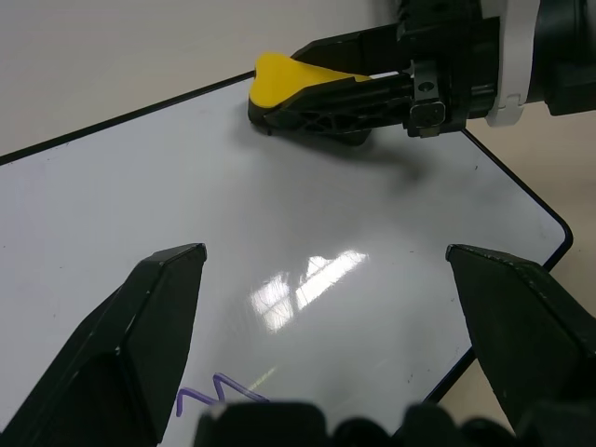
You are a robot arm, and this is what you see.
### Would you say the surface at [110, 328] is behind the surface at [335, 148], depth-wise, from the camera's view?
No.

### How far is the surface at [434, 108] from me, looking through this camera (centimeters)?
14.9 cm.

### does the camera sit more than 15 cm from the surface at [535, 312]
No.

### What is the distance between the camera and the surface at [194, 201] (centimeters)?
17.3 cm.

